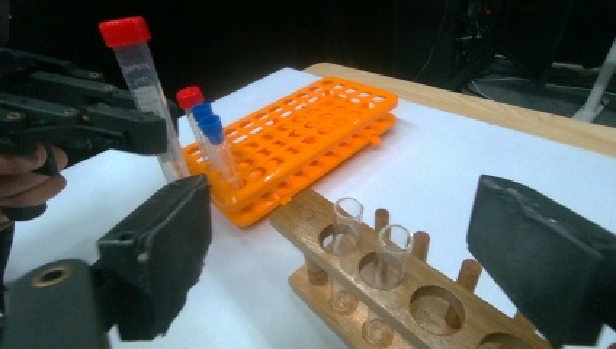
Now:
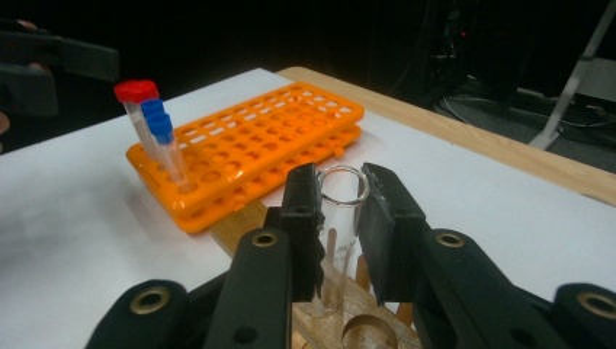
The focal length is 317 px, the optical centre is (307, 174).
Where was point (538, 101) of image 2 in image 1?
[576, 73]
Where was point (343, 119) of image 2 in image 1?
[377, 109]
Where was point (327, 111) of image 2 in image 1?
[360, 102]
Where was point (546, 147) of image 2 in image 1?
[592, 120]
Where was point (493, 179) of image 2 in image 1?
[537, 156]
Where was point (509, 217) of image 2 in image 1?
[558, 192]
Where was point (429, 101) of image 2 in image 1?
[456, 84]
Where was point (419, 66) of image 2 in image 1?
[443, 50]
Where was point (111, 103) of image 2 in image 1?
hidden
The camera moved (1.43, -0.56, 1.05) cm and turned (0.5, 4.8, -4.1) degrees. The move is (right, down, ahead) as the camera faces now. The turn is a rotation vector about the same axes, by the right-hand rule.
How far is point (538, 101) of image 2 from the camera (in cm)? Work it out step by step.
Same point in image 1: (576, 73)
Lens distortion: small
With the camera's turn undone = (576, 73) rotated by (-0.5, -4.8, 4.1) degrees = (539, 100)
Disparity in x = 539 - 538 = 1 px, too small to triangulate
Depth by eye ~ 182.1 cm
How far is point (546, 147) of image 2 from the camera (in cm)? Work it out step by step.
Same point in image 1: (592, 120)
Lens distortion: small
With the camera's turn undone = (592, 120) rotated by (-0.5, -4.8, 4.1) degrees = (550, 145)
Disparity in x = 550 - 546 = 4 px, too small to triangulate
Depth by eye ~ 142.9 cm
